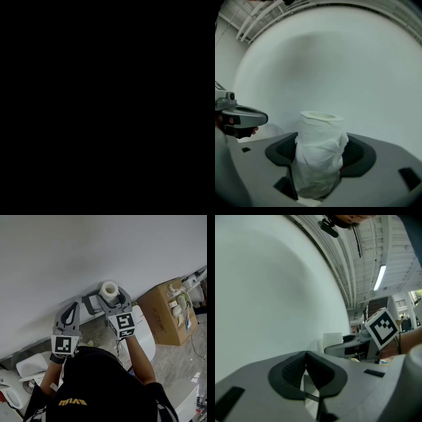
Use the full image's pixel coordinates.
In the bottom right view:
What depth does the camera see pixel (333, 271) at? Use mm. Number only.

1378

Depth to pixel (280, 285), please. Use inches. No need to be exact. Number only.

5

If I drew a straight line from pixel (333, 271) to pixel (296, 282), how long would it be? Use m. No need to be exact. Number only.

1.62

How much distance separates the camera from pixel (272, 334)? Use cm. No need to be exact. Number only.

9

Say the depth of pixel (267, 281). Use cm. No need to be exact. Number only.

9

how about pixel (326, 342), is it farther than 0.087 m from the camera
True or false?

true

